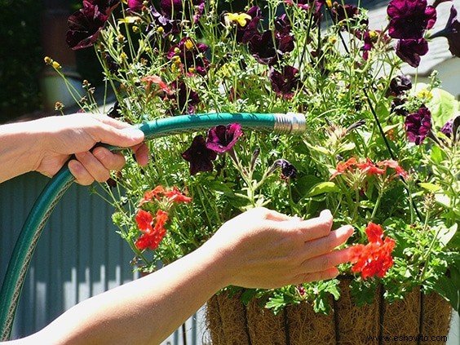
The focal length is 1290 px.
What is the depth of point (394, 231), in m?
1.64
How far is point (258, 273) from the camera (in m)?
1.44
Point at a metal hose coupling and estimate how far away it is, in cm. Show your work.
Position in the image: (289, 123)
Edge pixels: (275, 123), (305, 124)
Span in the image = sqrt((305 - 275)^2 + (124 - 123)^2) = 30 px
Actual span: about 3.7 cm
Distance from the camera = focal length * actual span / span in the image = 1290 * 3.7 / 30 = 159.1 cm
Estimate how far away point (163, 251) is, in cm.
179.6
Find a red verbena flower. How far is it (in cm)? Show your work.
Position in the image: (373, 254)
Edge pixels: (365, 278), (381, 226)
Span in the image = sqrt((381 - 365)^2 + (278 - 226)^2) = 54 px
Actual span: about 6.5 cm
Distance from the camera = focal length * actual span / span in the image = 1290 * 6.5 / 54 = 155.3 cm
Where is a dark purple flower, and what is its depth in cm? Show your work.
Position in the image: (270, 46)
Edge pixels: (249, 51), (293, 42)
Span in the image = sqrt((293 - 249)^2 + (51 - 42)^2) = 45 px
Actual span: about 6.1 cm
Distance from the camera = focal length * actual span / span in the image = 1290 * 6.1 / 45 = 174.9 cm
